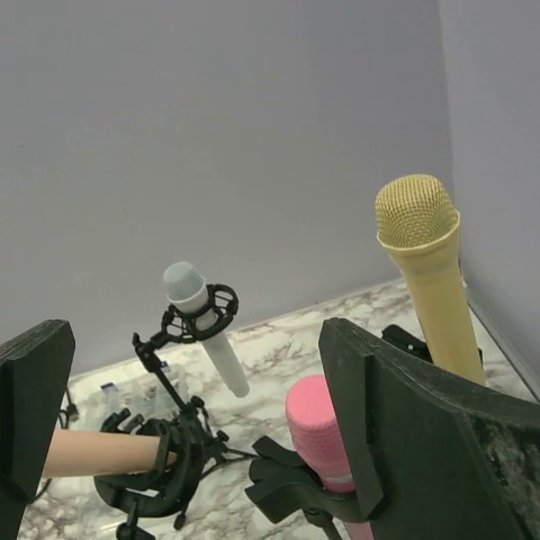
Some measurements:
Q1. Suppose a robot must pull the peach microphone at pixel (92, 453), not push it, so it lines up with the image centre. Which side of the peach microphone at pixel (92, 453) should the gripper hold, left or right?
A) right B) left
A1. A)

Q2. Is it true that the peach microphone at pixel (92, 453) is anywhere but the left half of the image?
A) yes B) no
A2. B)

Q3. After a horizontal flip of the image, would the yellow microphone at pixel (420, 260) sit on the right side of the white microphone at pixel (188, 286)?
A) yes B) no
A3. B)

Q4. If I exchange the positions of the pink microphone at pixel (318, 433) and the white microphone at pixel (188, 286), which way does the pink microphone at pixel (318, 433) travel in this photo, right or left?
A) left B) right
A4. A)

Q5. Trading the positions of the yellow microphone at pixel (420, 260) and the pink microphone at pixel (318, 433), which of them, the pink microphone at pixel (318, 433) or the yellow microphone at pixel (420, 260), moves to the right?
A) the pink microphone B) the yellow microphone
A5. A)

